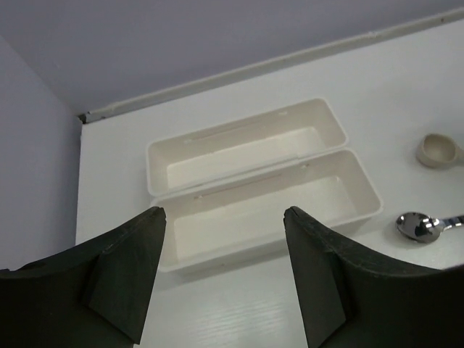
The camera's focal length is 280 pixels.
[request] Should a stitched panorama frame go on the left or right edge to reveal more space on the beige spoon at <438, 151>'s side of the gripper?
[reply] right
[request] If this photo were placed immediately to the right of another photo, would the beige spoon at <438, 151> be closer to the join than to this photo's outer edge?
[reply] no
